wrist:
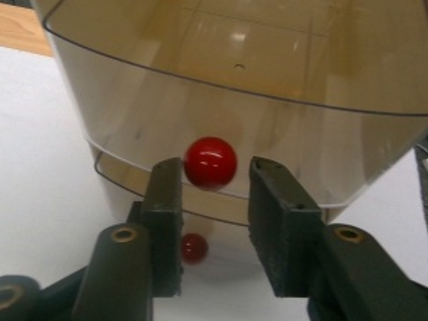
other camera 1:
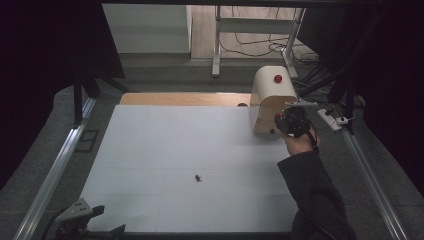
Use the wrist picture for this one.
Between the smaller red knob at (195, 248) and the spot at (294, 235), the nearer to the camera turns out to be the spot at (294, 235).
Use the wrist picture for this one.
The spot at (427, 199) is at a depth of 113.2 cm.
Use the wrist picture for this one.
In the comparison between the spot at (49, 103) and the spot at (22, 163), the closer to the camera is the spot at (22, 163).
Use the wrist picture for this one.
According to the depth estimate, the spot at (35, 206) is 22.7 cm from the camera.
